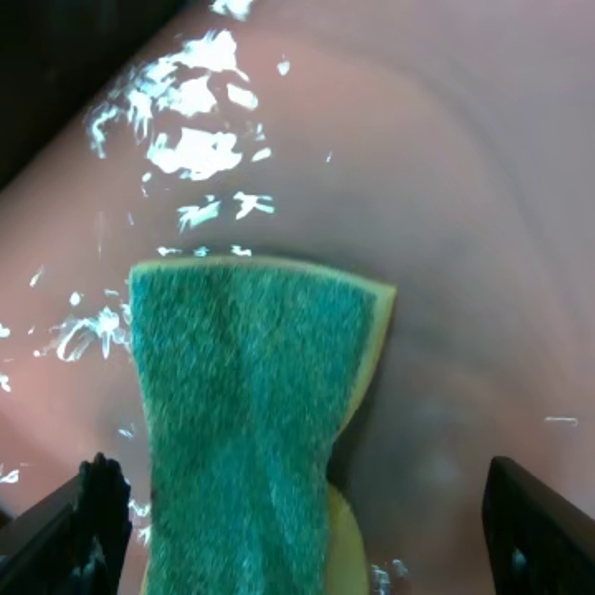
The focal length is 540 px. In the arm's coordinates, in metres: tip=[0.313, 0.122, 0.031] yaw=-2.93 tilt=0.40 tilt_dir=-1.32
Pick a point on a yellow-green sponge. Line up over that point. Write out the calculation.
Yellow-green sponge: pixel (260, 329)
Spot straight below the gripper: (303, 447)
Offset right in the image ≈ -0.010 m
Offset up in the image ≈ 0.026 m
Image right, in the arm's axes = (cos(yaw), sin(yaw)) = (cos(-2.93), sin(-2.93)) = (-0.978, -0.210)
Image up, in the arm's axes = (-sin(yaw), cos(yaw)) = (0.210, -0.978)
Move = offset right × image right + offset up × image up = -0.010 × (-0.978, -0.210) + 0.026 × (0.210, -0.978) = (0.015, -0.023) m
Target = tip + move = (0.313, 0.122) + (0.015, -0.023) = (0.328, 0.099) m
Length of the move = √(0.015² + (-0.023)²) = 0.027 m
Lined up before moving (within 0.02 m)? 0.027 ≥ 0.02, so no
